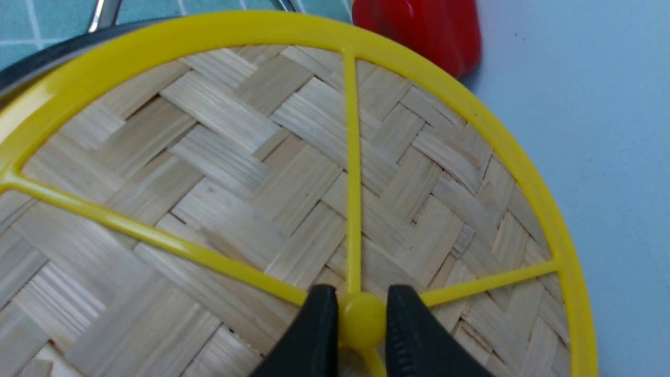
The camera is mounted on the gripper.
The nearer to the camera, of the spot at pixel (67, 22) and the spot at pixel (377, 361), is the spot at pixel (377, 361).
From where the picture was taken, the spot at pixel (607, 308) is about 29.1 centimetres away.
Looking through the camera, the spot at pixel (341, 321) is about 11.1 centimetres away.
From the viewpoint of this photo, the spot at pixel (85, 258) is 11.3 centimetres away.
